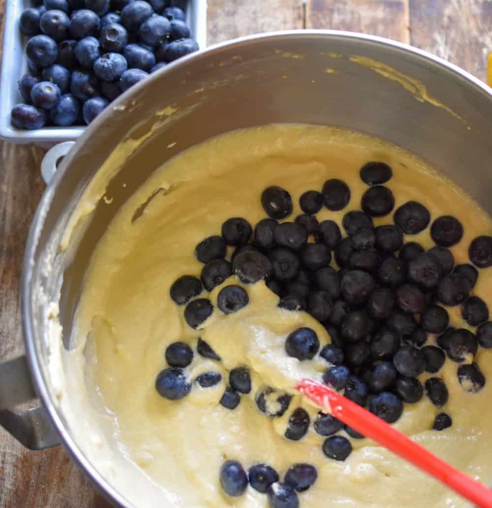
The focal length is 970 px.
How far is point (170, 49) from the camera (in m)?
0.439
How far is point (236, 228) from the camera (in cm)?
40.9
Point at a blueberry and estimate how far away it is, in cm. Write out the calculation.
Location: (425, 270)
Edge pixels: (415, 258), (437, 286)
Size in pixels = sqrt((437 - 415)^2 + (286 - 258)^2) = 36 px
True size: about 1.5 cm
Depth = focal length * true size / size in pixels = 970 * 1.5 / 36 = 40.4 cm
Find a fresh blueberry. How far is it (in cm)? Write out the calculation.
Location: (28, 116)
Edge pixels: (10, 114), (46, 120)
Size in pixels = sqrt((46 - 10)^2 + (120 - 114)^2) = 36 px
True size: about 1.6 cm
Depth = focal length * true size / size in pixels = 970 * 1.6 / 36 = 43.1 cm
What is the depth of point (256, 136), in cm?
41.1
